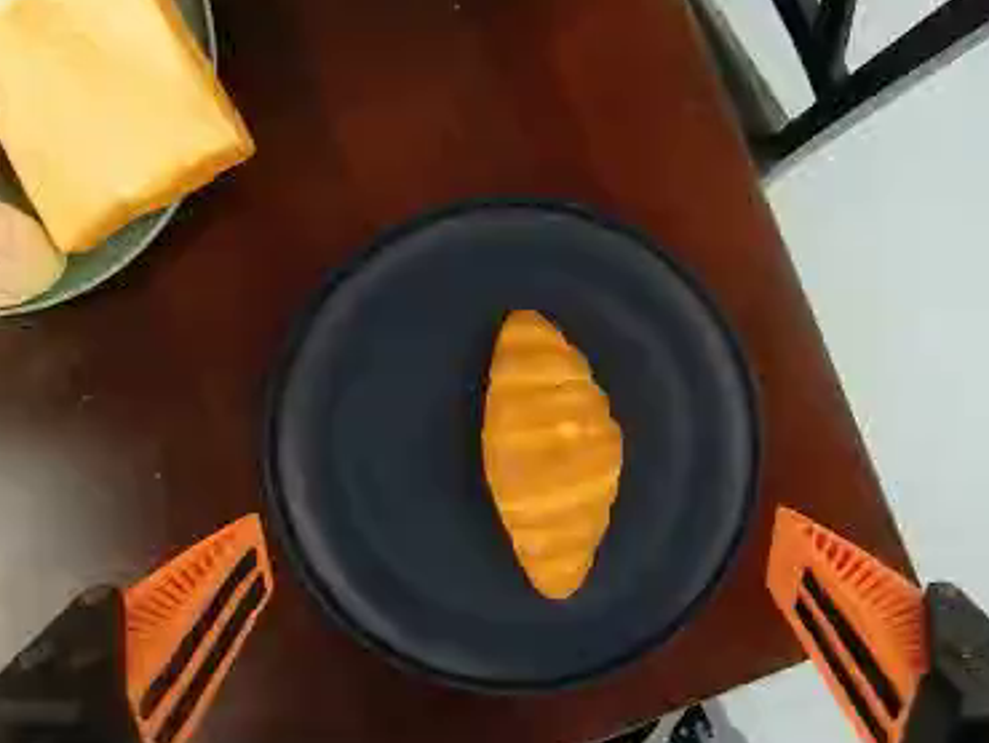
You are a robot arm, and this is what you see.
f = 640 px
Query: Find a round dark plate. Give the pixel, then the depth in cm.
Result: column 367, row 535, 34.7 cm
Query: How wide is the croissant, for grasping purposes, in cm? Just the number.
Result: 6.8
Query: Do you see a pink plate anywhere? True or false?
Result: False
